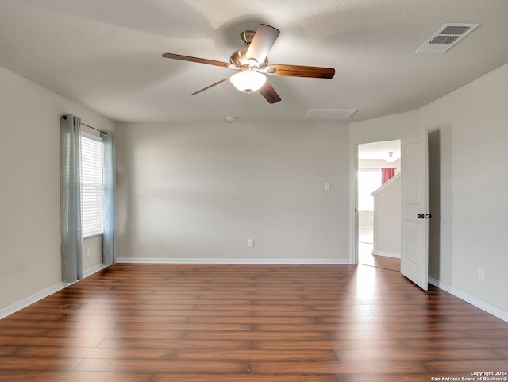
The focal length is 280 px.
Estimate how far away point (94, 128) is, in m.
4.09
